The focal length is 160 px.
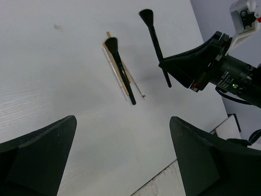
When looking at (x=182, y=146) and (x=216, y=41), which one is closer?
(x=182, y=146)

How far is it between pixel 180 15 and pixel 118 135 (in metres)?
0.54

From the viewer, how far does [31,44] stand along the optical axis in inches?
12.80

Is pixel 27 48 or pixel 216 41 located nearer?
pixel 216 41

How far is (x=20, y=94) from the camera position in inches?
11.82

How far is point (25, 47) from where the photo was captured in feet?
1.04

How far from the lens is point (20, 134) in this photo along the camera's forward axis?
0.952 ft

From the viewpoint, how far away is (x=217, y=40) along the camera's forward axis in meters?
0.26

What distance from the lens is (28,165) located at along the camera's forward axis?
0.259 ft

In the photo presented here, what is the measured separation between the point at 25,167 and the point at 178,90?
0.53 m

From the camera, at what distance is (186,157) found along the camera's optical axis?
4.19 inches

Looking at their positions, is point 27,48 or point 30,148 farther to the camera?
point 27,48

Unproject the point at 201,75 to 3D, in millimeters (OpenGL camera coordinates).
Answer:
(130, 45, -283)

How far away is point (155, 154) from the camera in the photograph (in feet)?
1.49

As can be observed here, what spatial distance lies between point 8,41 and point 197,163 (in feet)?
1.23

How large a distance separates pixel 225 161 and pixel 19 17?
1.357 ft

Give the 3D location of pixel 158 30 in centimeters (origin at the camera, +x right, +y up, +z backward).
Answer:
(10.2, 24.2, -54.9)
